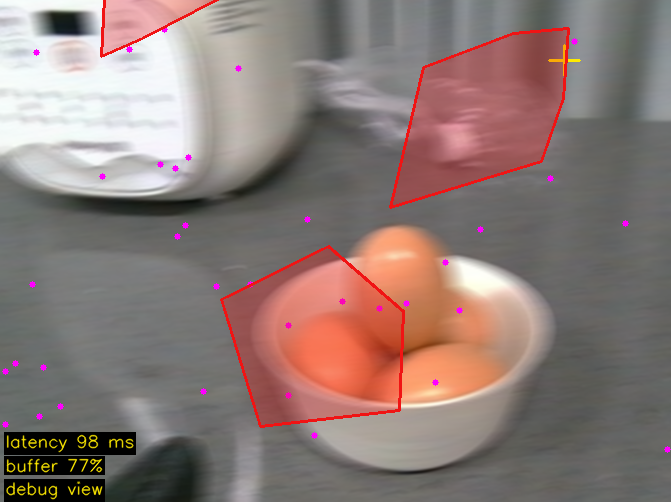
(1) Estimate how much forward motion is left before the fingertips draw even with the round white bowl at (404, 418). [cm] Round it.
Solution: 13
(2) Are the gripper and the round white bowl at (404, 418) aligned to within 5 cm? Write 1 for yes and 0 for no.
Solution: 0
